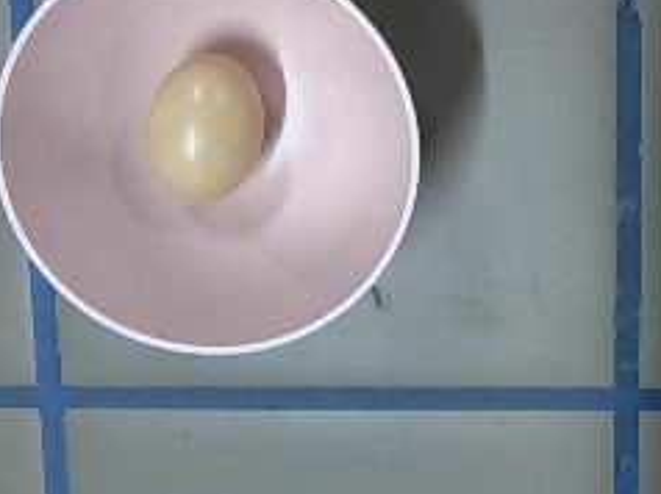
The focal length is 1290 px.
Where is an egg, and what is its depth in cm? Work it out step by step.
Location: (206, 120)
Endpoints: (205, 54), (205, 203)
Size in the image = 203 - 54 = 149 px
True size ≈ 5.6 cm
Distance = focal length · true size / size in the image = 1290 · 5.6 / 149 = 48.5 cm
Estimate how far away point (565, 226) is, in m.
0.517
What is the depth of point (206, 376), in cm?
53.6
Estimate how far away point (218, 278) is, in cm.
48.9
